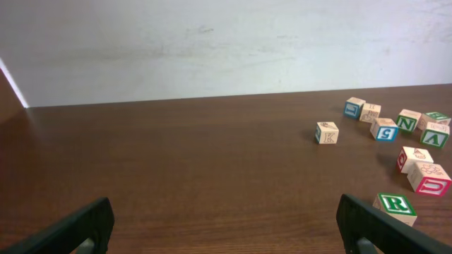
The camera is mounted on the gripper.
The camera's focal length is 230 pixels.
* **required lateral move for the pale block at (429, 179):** right
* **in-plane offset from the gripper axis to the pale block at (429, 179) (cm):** right by 26 / down by 12
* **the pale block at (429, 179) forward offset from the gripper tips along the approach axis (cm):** 16
